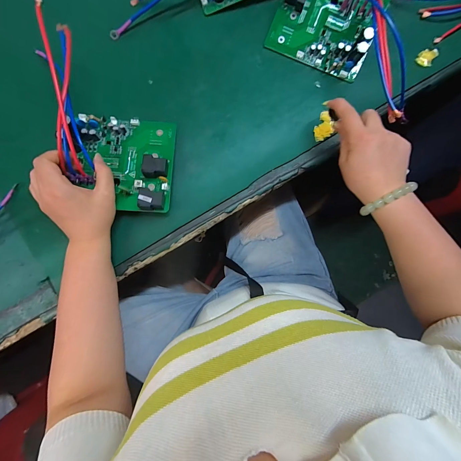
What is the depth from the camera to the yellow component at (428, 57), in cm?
42.3
